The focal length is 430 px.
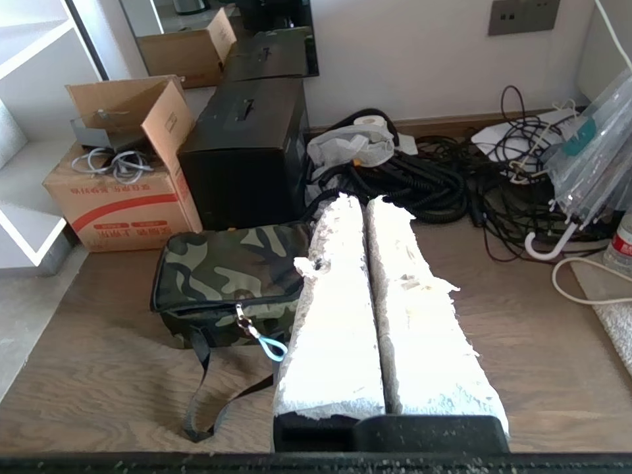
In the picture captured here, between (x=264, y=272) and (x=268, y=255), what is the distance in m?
0.042

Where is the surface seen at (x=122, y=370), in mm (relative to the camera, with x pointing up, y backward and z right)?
(-277, -881, -398)

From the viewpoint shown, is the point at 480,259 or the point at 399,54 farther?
the point at 399,54

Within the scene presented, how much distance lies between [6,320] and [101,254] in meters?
0.255

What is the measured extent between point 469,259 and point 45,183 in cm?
100.5

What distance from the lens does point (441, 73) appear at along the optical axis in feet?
4.068

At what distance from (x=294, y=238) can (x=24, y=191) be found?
847 millimetres

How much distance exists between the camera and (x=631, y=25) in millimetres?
982

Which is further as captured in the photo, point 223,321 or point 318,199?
point 318,199

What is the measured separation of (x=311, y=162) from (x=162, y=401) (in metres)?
0.711

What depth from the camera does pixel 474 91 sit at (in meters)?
1.275

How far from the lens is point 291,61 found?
1311 mm

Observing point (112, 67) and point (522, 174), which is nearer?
point (522, 174)

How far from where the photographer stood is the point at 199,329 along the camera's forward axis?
30.55 inches

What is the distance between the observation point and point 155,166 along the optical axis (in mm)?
982

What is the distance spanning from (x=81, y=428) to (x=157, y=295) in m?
0.289

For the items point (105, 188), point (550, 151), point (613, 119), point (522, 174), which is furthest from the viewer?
point (522, 174)

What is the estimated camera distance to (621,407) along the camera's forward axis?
70.3 cm

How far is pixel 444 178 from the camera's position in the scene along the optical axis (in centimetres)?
113.6

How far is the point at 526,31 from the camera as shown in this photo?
114.7cm

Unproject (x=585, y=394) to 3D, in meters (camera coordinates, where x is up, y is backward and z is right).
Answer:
(-0.277, -0.726, 0.473)

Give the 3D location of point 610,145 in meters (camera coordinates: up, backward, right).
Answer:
(0.171, -0.775, 0.551)

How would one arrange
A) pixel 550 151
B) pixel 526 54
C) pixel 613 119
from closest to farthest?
pixel 613 119 < pixel 550 151 < pixel 526 54
